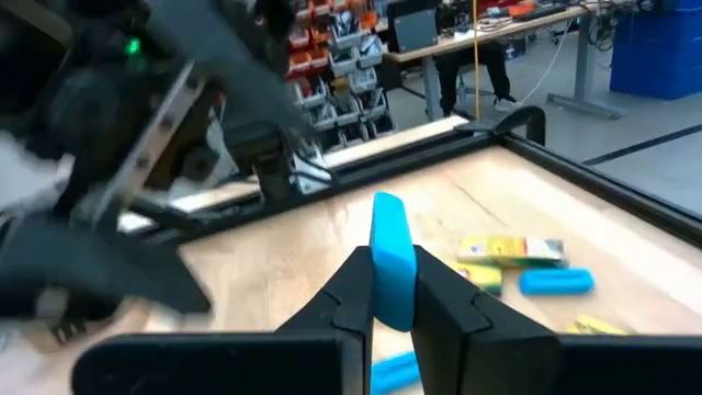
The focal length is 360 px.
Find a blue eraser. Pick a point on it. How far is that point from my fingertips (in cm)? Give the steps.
Where the fingertips would meet: at (386, 260), depth ≈ 10.9 cm
Blue eraser: at (391, 239), depth ≈ 9.8 cm
Ahead = object depth - fingertip depth = 9.8 - 10.9 = -1.1 cm
Right of the fingertips ≈ 0.0 cm
Down from the fingertips ≈ -0.7 cm
Straight-line distance = √(ahead² + right² + down²) = √((-1.1)² + 0.0² + (-0.7)²) = 1.3 cm
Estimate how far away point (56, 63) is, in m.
0.134
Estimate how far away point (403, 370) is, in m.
0.266
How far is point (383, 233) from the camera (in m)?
0.102
